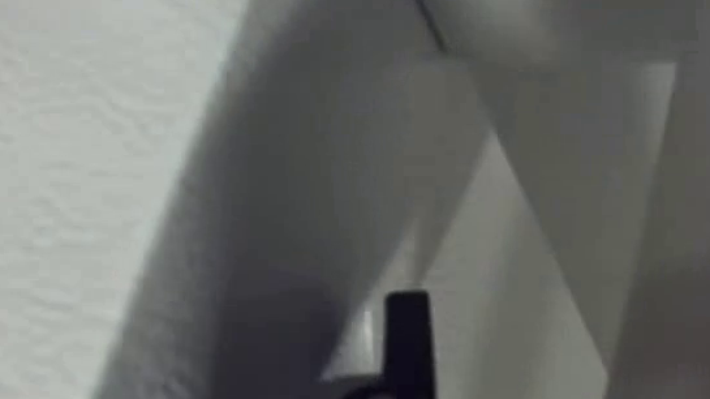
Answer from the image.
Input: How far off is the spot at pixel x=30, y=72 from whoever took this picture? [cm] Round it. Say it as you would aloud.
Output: Eighteen centimetres
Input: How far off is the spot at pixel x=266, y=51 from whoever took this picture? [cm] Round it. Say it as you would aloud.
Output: Seventeen centimetres
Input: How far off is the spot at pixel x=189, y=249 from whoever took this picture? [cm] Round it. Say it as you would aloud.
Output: Fifteen centimetres
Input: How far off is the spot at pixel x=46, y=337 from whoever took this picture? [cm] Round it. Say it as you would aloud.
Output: Fourteen centimetres
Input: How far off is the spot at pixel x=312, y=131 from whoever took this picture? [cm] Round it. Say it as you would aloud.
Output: Eighteen centimetres
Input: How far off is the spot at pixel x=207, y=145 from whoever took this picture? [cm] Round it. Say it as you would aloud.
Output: Sixteen centimetres
